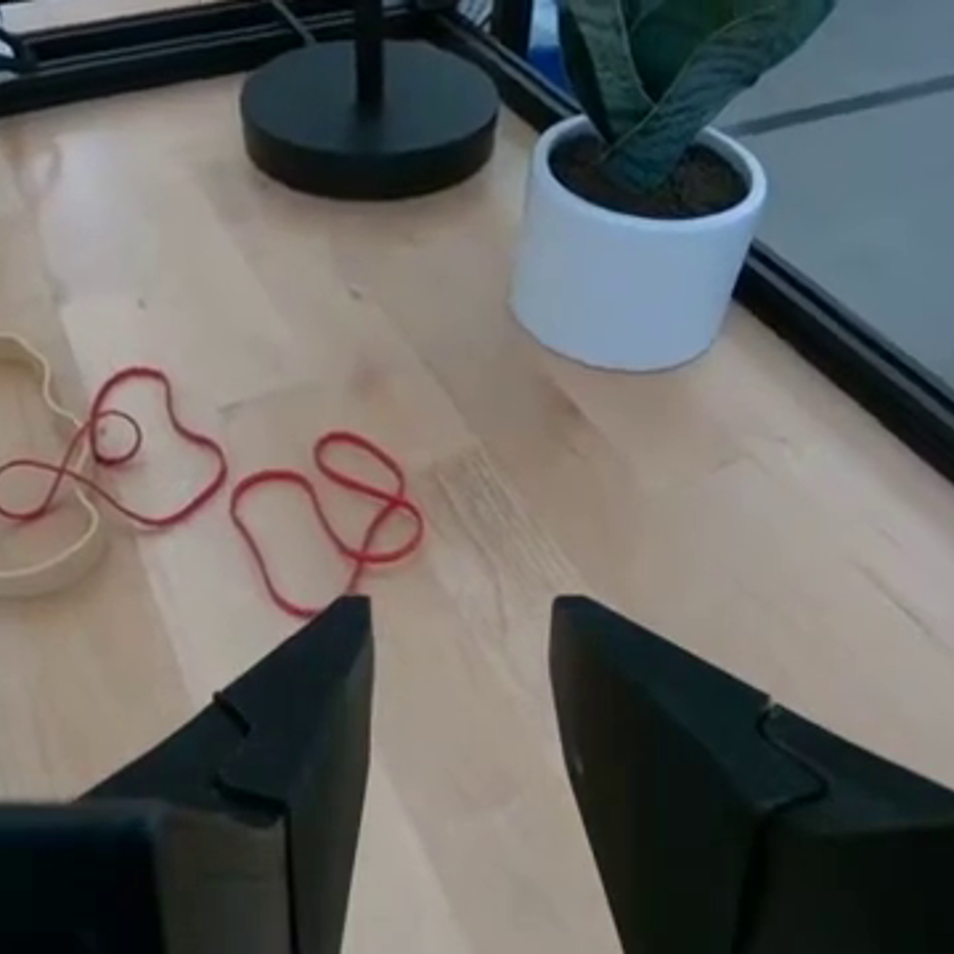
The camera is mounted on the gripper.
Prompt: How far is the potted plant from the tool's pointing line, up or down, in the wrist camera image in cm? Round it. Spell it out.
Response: up four centimetres

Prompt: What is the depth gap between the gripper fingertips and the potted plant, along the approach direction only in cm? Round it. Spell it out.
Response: twenty-eight centimetres

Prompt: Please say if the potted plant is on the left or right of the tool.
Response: right

